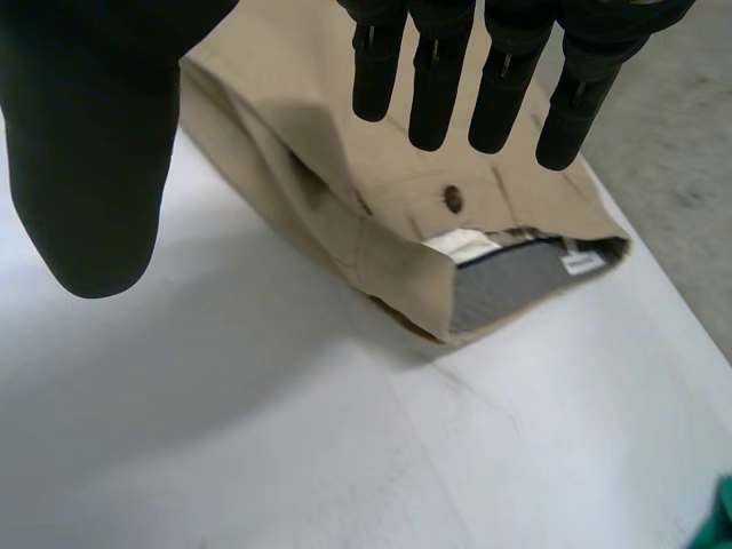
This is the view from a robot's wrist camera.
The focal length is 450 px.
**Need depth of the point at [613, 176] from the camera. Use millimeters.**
612 millimeters

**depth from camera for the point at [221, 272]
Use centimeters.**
18.6 centimeters

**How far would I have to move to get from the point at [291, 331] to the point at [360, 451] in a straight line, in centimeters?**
5.7 centimeters

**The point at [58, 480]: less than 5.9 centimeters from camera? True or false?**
false

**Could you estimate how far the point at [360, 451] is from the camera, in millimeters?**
185 millimeters

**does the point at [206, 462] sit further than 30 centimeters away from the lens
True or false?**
false

